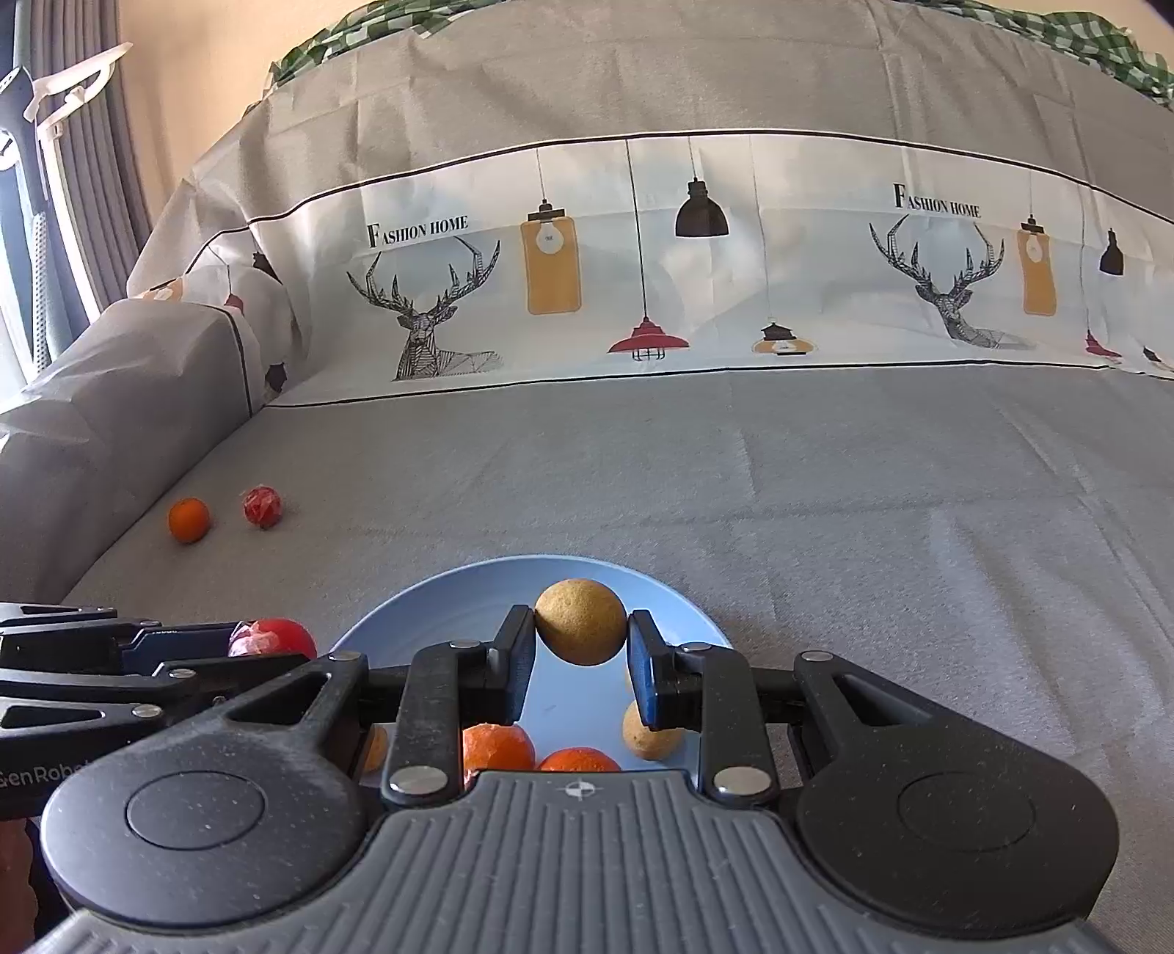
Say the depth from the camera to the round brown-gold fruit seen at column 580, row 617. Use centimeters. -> 12.7
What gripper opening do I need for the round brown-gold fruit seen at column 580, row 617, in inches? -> 0.9
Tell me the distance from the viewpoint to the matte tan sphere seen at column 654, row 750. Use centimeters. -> 19.9
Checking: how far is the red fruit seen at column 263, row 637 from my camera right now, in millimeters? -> 157
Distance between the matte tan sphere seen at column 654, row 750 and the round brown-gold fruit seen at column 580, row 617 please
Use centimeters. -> 10.6
